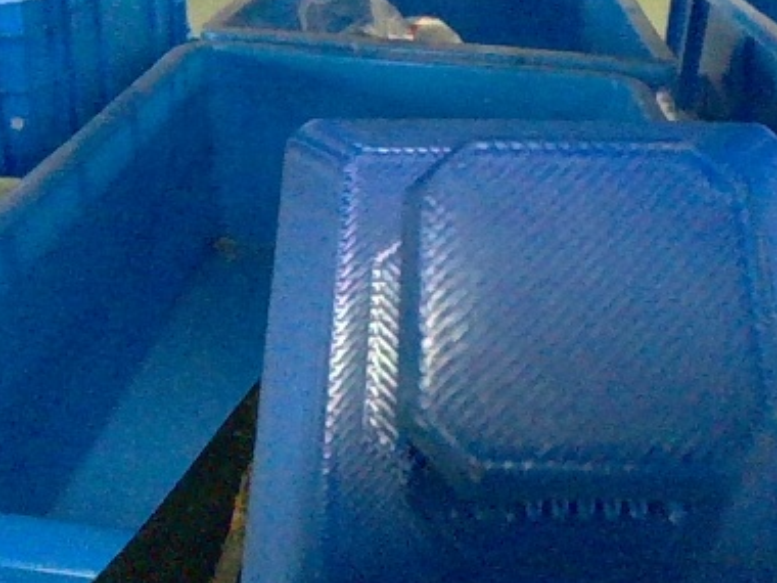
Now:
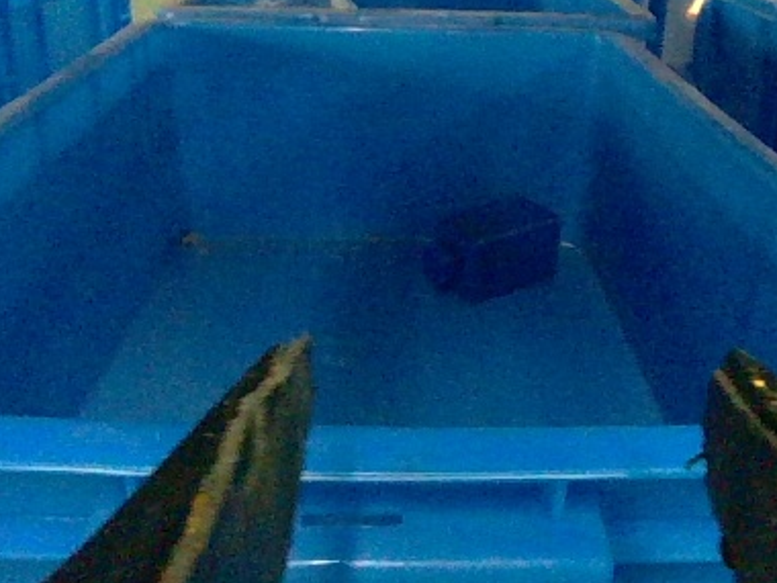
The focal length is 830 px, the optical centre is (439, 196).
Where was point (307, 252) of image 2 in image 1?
hidden
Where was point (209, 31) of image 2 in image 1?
[248, 57]
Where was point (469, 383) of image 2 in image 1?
hidden
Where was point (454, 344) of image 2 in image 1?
hidden
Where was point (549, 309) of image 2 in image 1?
hidden
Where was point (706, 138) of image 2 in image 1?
hidden
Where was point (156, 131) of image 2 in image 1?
[194, 151]
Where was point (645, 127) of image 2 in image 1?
hidden
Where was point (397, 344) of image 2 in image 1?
hidden
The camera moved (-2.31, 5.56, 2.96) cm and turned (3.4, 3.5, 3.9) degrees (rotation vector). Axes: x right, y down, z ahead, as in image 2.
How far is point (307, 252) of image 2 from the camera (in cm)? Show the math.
Match in image 1: hidden, so can't triangulate
Estimated depth ≈ 57.6 cm
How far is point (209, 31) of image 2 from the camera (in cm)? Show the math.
Match in image 1: (248, 57)
Lens distortion: small
With the camera's turn undone = (248, 57) rotated by (-3.4, -3.5, -3.9) degrees = (188, 120)
Shift in y = 120 - 31 = 89 px
Pixels from centre = 120 - 196 = -76 px
Depth = (focal length * move down - pixels from centre * move ahead) / shift = (830 * 5.56 - (-76) * 2.96) / 89 = (4614.8 - (-224.96)) / 89 = 4839.76 / 89 = 54.4 cm
